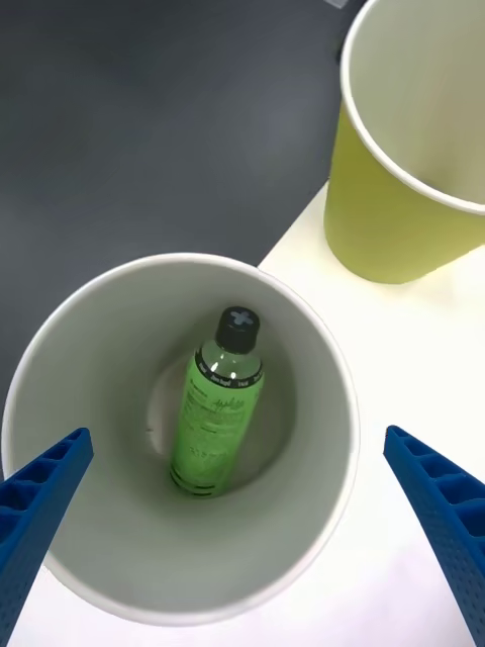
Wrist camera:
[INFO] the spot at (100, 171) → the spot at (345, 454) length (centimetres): 138
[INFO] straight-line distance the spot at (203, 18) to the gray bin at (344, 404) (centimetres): 175
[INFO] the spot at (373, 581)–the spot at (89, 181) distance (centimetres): 137
